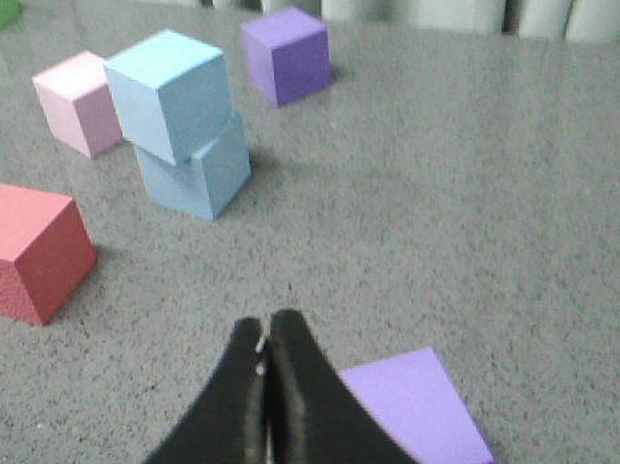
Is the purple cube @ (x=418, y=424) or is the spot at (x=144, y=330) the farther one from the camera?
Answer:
spot at (x=144, y=330)
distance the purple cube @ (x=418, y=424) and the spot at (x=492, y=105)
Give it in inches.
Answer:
14.3
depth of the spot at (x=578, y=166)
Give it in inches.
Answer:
20.2
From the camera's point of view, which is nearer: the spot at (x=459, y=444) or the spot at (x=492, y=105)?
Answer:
spot at (x=459, y=444)
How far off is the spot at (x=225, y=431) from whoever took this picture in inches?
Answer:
3.1
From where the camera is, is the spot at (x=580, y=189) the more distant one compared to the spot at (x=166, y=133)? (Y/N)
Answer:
Y
